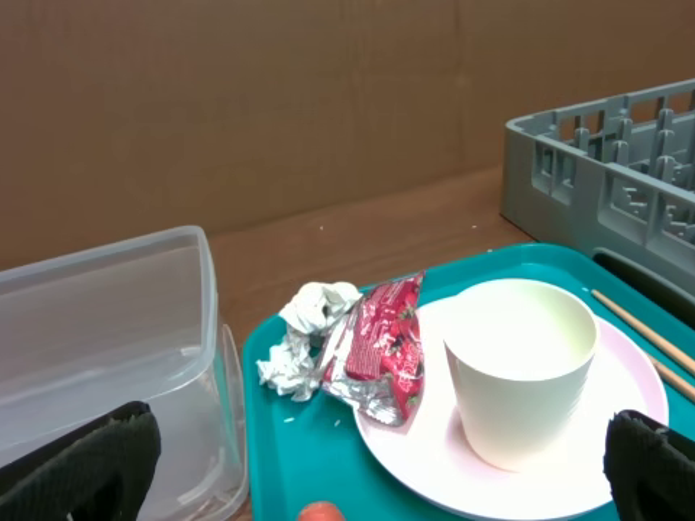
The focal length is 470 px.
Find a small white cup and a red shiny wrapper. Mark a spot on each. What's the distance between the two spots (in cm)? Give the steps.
Small white cup: pixel (503, 377), depth: about 20.4 cm
Red shiny wrapper: pixel (374, 353), depth: about 30.0 cm
Difference in the image plane: about 5.9 cm
Depth difference = 30.0 - 20.4 = 9.6 cm
Distance = sqrt(difference in the image plane^2 + depth difference^2) = sqrt(5.9^2 + 9.6^2) = 11.3 cm
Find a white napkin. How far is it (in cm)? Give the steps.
Position in the image: (322, 303)
Opposite edges: (278, 394), (329, 284)
Apparent size = sqrt((329 - 278)^2 + (394 - 284)^2) = 121 px
True size: about 8.5 cm
Depth = focal length * true size / apparent size = 470 * 8.5 / 121 = 33.0 cm
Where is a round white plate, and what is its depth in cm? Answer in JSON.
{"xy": [422, 450], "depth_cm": 27.4}
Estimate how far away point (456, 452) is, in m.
0.27
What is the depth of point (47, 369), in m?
0.36
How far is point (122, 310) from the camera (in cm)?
36.3
